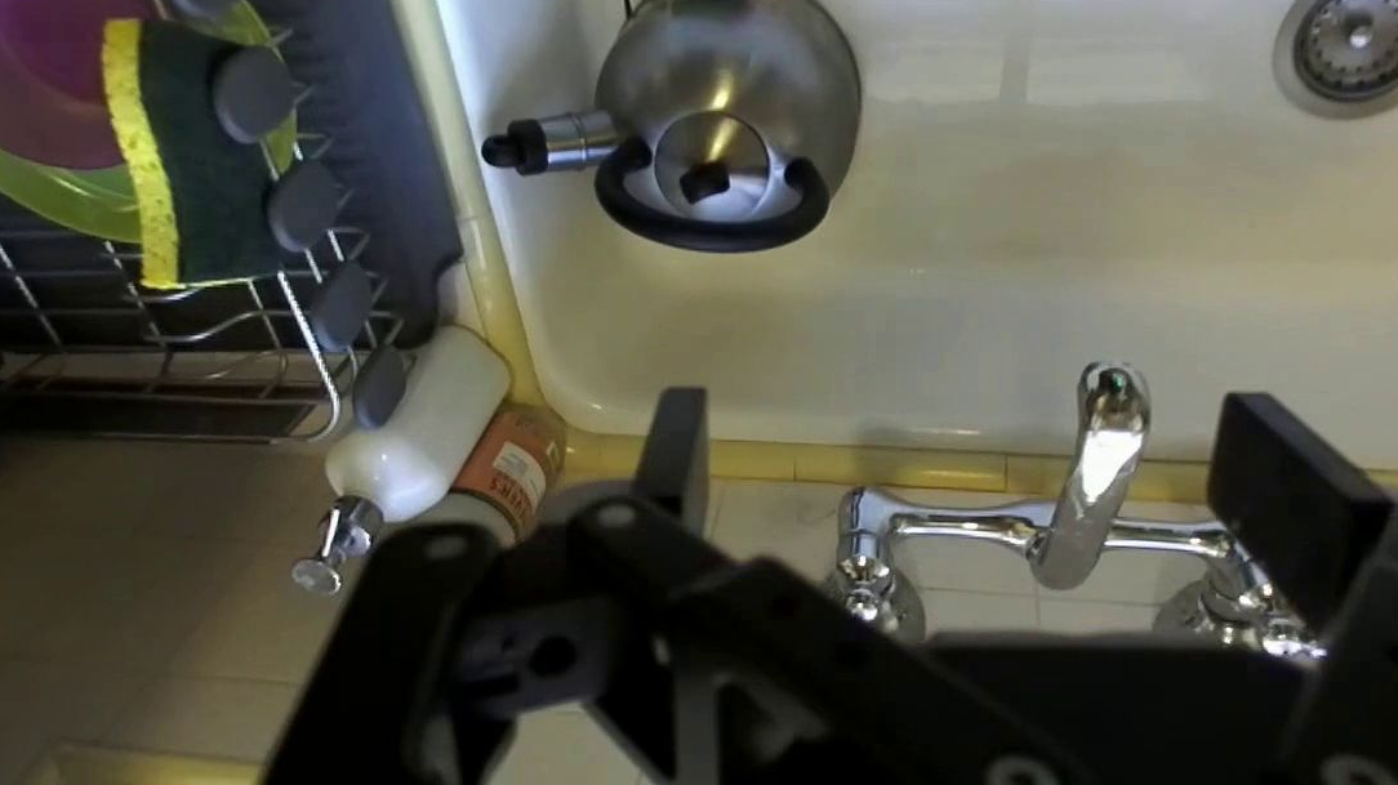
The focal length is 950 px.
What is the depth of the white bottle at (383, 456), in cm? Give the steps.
Real size ~ 6.5 cm
Edges: (355, 430), (434, 503)
Size in the image = sqrt((434 - 355)**2 + (503 - 430)**2) = 108 px
Depth = focal length * real size / size in the image = 950 * 6.5 / 108 = 57.2 cm
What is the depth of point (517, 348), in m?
0.684
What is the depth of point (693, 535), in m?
0.111
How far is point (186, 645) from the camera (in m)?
0.612
